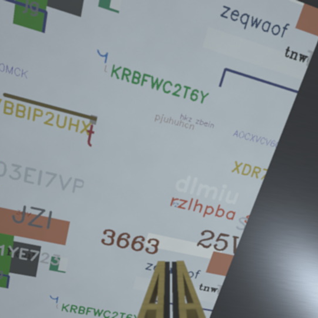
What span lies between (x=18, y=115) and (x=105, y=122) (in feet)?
0.191

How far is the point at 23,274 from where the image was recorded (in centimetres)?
19.4

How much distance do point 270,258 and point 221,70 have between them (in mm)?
161

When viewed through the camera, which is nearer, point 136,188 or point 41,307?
point 136,188

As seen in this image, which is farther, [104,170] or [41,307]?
[41,307]

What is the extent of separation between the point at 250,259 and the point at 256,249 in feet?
0.034

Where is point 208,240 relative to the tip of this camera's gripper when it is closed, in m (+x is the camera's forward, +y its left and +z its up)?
(0.086, -0.036, -0.019)

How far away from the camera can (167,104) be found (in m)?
0.164

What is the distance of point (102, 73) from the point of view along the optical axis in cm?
15.7

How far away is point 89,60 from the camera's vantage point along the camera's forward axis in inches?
6.11

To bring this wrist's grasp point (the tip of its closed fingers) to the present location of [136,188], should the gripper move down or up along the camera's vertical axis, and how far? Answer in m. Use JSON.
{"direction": "up", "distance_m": 0.026}

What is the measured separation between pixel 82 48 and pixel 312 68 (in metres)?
0.158

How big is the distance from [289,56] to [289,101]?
30 millimetres

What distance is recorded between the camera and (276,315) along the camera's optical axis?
21.4 cm

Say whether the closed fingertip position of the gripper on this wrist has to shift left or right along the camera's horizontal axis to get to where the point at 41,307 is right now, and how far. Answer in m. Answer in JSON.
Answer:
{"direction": "left", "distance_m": 0.105}

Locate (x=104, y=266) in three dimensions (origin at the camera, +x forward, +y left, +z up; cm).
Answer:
(19.5, 4.5, -8.9)

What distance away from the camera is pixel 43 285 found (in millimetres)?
197

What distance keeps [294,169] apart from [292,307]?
0.136m

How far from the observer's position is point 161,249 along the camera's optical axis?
0.631ft

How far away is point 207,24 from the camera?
151 millimetres

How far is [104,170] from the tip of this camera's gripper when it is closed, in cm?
9.2

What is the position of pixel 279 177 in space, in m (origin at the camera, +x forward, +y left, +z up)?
(0.180, -0.095, -0.015)

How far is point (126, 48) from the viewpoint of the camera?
0.154 metres

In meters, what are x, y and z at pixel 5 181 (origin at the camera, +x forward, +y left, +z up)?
(0.174, 0.111, -0.016)
